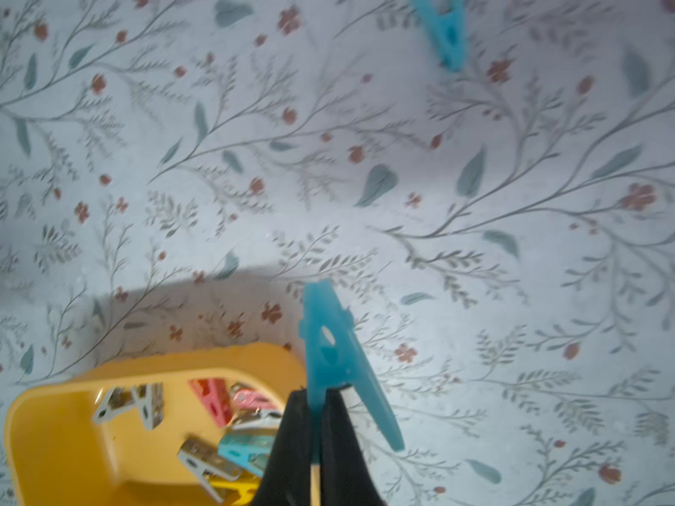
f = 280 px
Measure the spot at [508, 142] to the shallow yellow storage box at [58, 437], straight line.
a. 419 millimeters b. 179 millimeters c. 640 millimeters d. 274 millimeters
-> a
For the log: distance between the spot at [420, 196] and the desk at [526, 263]?
a. 81 millimeters b. 156 millimeters
-> a
If you stretched a string from the spot at [578, 181] straight to the spot at [401, 160], how long would it be?
a. 209 millimeters b. 109 millimeters
-> b
What's the length of the vector from the spot at [446, 445] to the spot at [533, 110]?
a. 349 millimeters b. 225 millimeters
-> b
